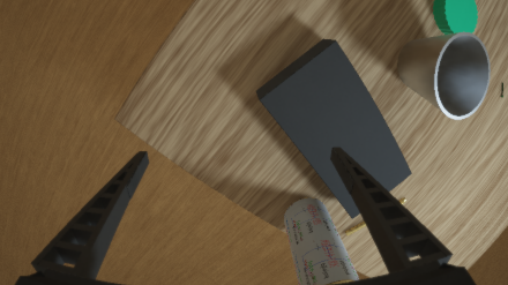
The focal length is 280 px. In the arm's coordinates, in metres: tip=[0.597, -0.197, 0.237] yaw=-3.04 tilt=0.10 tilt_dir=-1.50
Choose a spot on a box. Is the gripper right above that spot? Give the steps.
Box: at (334, 118)
Going straight down, the gripper lands at: (238, 93)
Error right in the image ≈ 0.086 m
Error up in the image ≈ -0.015 m
Image right, in the arm's axes = (cos(yaw), sin(yaw)) = (cos(-3.04), sin(-3.04)) = (-0.995, -0.101)
Image up, in the arm's axes = (-sin(yaw), cos(yaw)) = (0.101, -0.995)
Move = error right × image right + error up × image up = 0.086 × (-0.995, -0.101) + (-0.015) × (0.101, -0.995) = (-0.087, 0.006) m
Goal = tip + move = (0.597, -0.197) + (-0.087, 0.006) = (0.510, -0.191) m
Distance to move = √((-0.087)² + 0.006²) = 0.087 m
Lined up (within 0.02 m)? 0.087 ≥ 0.02, so no
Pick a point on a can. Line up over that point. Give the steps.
Can: at (316, 245)
Going straight down, the gripper lands at: (238, 93)
Error right in the image ≈ 0.069 m
Error up in the image ≈ -0.123 m
Image right, in the arm's axes = (cos(yaw), sin(yaw)) = (cos(-3.04), sin(-3.04)) = (-0.995, -0.101)
Image up, in the arm's axes = (-sin(yaw), cos(yaw)) = (0.101, -0.995)
Move = error right × image right + error up × image up = 0.069 × (-0.995, -0.101) + (-0.123) × (0.101, -0.995) = (-0.081, 0.115) m
Goal = tip + move = (0.597, -0.197) + (-0.081, 0.115) = (0.516, -0.082) m
Distance to move = √((-0.081)² + 0.115²) = 0.141 m
Lined up before the move (within 0.02 m)? 0.141 ≥ 0.02, so no
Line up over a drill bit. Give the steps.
Drill bit: at (361, 224)
Going straight down, the gripper lands at: (238, 93)
Error right in the image ≈ 0.156 m
Error up in the image ≈ -0.172 m
Image right, in the arm's axes = (cos(yaw), sin(yaw)) = (cos(-3.04), sin(-3.04)) = (-0.995, -0.101)
Image up, in the arm's axes = (-sin(yaw), cos(yaw)) = (0.101, -0.995)
Move = error right × image right + error up × image up = 0.156 × (-0.995, -0.101) + (-0.172) × (0.101, -0.995) = (-0.173, 0.155) m
Goal = tip + move = (0.597, -0.197) + (-0.173, 0.155) = (0.424, -0.042) m
Distance to move = √((-0.173)² + 0.155²) = 0.232 m
Lined up before the move (within 0.02 m)? 0.232 ≥ 0.02, so no
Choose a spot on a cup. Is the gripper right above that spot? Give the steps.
Cup: at (454, 72)
Going straight down, the gripper lands at: (238, 93)
Error right in the image ≈ 0.229 m
Error up in the image ≈ 0.031 m
Image right, in the arm's axes = (cos(yaw), sin(yaw)) = (cos(-3.04), sin(-3.04)) = (-0.995, -0.101)
Image up, in the arm's axes = (-sin(yaw), cos(yaw)) = (0.101, -0.995)
Move = error right × image right + error up × image up = 0.229 × (-0.995, -0.101) + 0.031 × (0.101, -0.995) = (-0.225, -0.054) m
Goal = tip + move = (0.597, -0.197) + (-0.225, -0.054) = (0.372, -0.251) m
Distance to move = √((-0.225)² + (-0.054)²) = 0.231 m
Lined up (within 0.02 m)? 0.231 ≥ 0.02, so no
